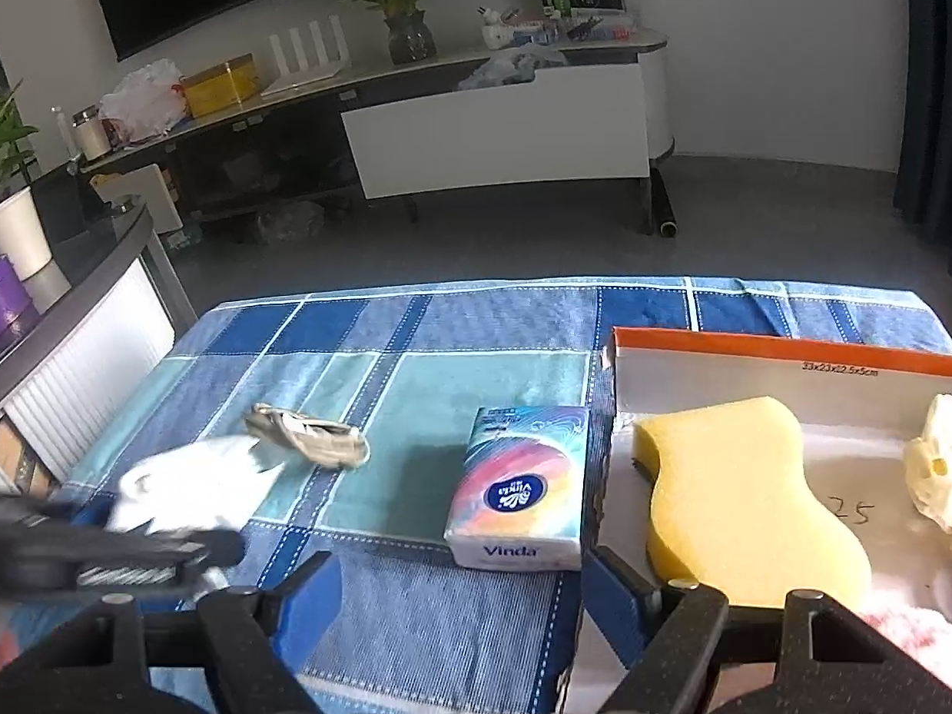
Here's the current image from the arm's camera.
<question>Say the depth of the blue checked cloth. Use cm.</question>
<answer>33.7 centimeters</answer>
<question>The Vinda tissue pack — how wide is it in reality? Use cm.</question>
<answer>4.8 centimeters</answer>
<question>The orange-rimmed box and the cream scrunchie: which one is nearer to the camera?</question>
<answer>the cream scrunchie</answer>
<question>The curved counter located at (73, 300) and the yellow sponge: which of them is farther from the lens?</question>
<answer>the curved counter</answer>
